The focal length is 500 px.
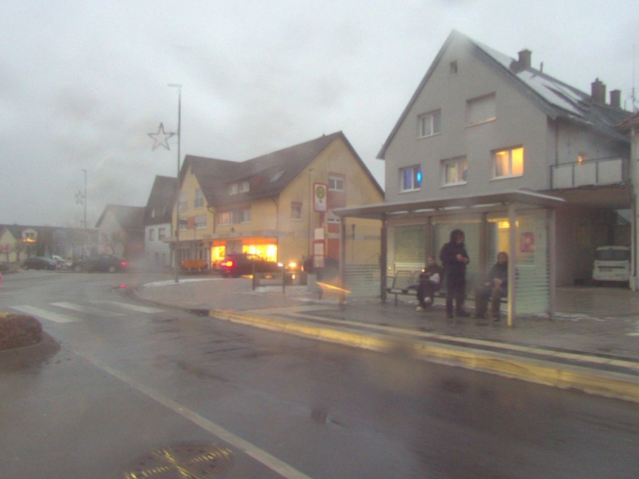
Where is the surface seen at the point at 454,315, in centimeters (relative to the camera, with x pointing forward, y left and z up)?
(986, -266, -147)

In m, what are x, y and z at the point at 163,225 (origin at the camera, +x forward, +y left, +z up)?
(63.95, 20.05, 1.74)

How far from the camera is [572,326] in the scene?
30.0 ft

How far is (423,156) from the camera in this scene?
90.0 feet

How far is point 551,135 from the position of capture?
22.0m

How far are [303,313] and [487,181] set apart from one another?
16138 millimetres

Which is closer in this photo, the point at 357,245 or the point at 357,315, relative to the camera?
the point at 357,315

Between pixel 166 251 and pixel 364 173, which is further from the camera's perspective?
pixel 166 251

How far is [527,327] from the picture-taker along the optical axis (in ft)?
29.2

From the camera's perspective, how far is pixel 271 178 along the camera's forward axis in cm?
4546

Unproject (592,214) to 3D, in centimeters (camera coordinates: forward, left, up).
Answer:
(2450, -1331, 120)

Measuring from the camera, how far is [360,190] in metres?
46.1

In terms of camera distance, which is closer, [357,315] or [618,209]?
[357,315]

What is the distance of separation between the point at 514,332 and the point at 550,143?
15.8m

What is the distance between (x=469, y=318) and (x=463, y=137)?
56.2 ft

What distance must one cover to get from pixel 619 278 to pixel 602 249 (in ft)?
4.58

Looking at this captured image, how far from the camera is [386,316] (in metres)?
10.4

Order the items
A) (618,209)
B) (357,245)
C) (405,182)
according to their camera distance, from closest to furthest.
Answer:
(618,209) < (405,182) < (357,245)

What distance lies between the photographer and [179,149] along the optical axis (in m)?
21.4

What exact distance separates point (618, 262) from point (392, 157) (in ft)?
42.6

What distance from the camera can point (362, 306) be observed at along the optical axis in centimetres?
1263

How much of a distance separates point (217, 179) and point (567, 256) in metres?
39.0

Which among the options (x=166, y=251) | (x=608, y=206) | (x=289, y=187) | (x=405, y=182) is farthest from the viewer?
(x=166, y=251)
